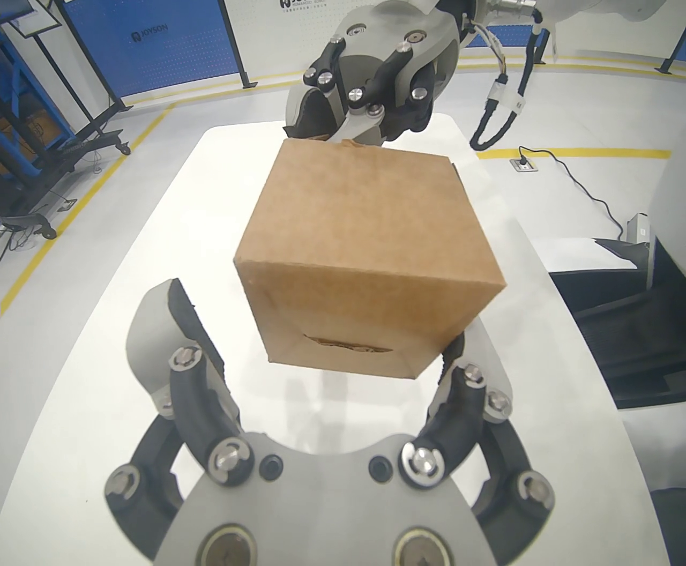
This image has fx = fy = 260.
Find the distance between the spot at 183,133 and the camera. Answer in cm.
Roughly 211.1 centimetres.

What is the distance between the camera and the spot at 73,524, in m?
Roughly 0.196 metres.

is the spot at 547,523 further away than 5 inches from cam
Yes.

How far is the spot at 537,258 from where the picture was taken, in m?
Roughly 0.330 metres.

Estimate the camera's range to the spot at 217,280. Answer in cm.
Roughly 34.7 centimetres.

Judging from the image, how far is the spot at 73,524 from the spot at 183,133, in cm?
Roughly 264.9 centimetres.

